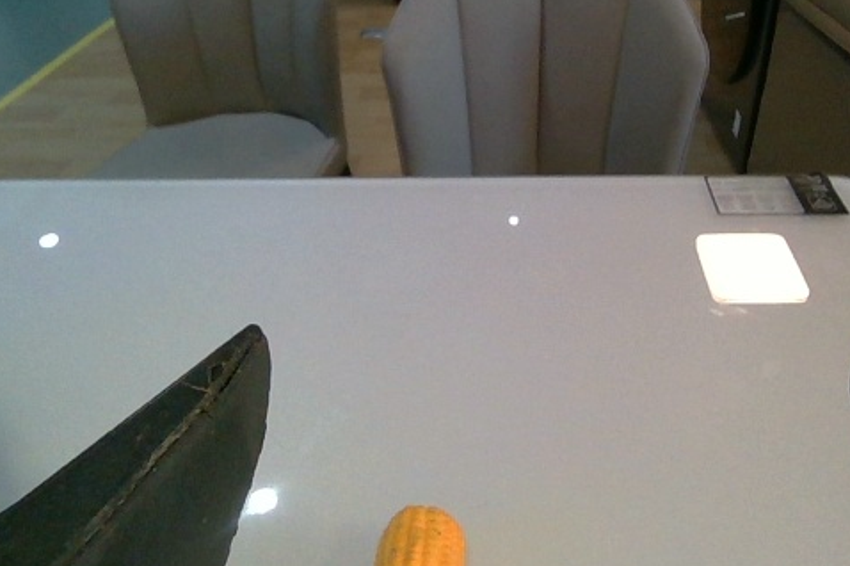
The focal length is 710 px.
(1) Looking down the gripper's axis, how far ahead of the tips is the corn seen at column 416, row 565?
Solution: ~14.4 centimetres.
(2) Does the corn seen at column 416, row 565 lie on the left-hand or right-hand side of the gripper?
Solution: Left.
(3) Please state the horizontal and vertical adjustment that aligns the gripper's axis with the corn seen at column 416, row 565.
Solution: Left: 5.2 centimetres and down: 27.7 centimetres.
